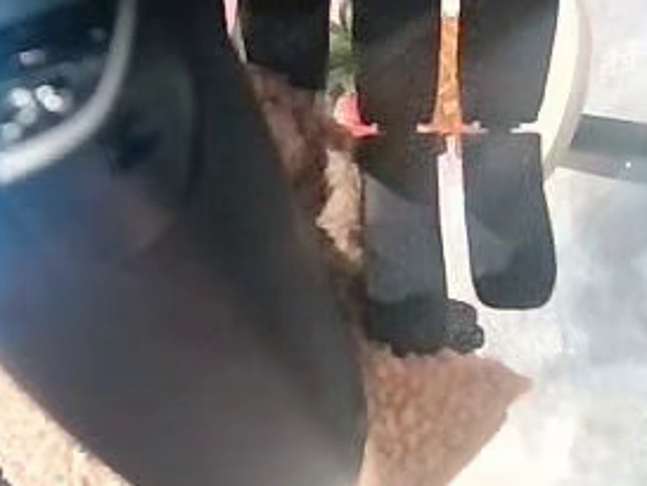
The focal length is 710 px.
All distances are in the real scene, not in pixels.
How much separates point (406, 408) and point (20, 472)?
6.2 centimetres

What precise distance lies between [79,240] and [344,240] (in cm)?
5.7

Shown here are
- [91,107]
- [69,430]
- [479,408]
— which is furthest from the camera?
[479,408]

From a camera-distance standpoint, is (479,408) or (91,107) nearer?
(91,107)

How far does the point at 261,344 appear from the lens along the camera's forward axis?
7.3cm

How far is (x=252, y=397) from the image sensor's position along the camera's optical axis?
3.05 inches

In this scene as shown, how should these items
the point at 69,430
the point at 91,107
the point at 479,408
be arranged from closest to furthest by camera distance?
1. the point at 91,107
2. the point at 69,430
3. the point at 479,408

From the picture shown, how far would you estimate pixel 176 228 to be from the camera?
0.190 feet

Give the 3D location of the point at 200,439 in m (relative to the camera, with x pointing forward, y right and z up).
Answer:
(0.080, -0.013, -0.021)

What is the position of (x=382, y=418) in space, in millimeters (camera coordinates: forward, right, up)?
(113, 10, -27)

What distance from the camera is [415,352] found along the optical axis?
0.114 m

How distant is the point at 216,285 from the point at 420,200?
0.052 metres

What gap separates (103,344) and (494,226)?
73mm

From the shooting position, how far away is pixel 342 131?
10.8 cm

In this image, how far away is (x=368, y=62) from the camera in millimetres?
103

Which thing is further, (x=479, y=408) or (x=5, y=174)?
(x=479, y=408)

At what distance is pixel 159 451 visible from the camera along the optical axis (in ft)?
0.261

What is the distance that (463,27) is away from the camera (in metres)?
0.104

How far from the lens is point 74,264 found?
0.056m

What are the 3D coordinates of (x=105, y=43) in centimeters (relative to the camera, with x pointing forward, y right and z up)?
(5.0, -1.5, 1.4)
